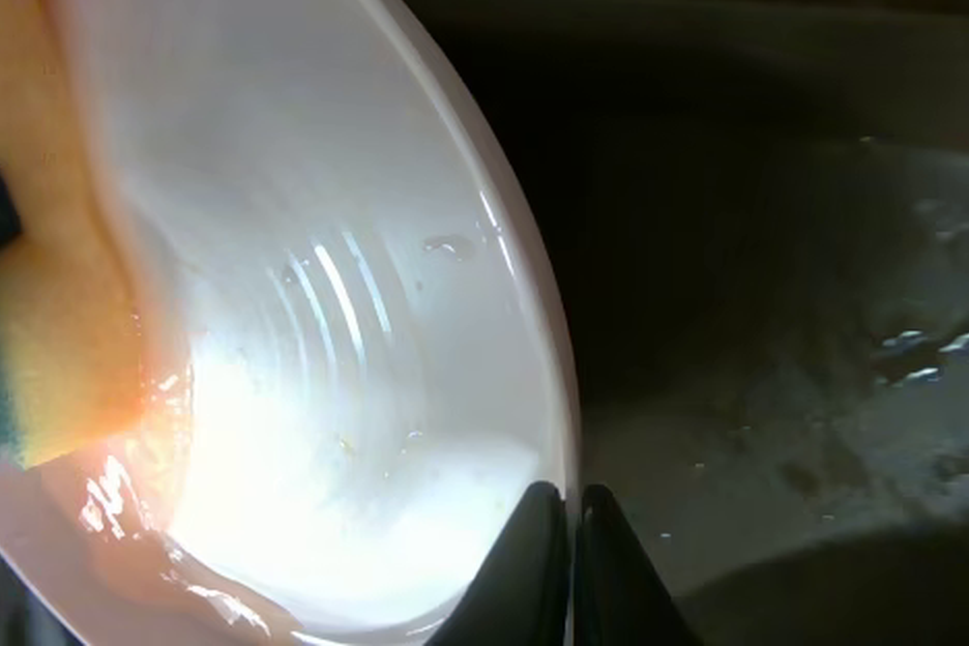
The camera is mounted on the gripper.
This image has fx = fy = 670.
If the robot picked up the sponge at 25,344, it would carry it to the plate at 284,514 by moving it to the right in the frame.
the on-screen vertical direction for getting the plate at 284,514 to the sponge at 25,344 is up
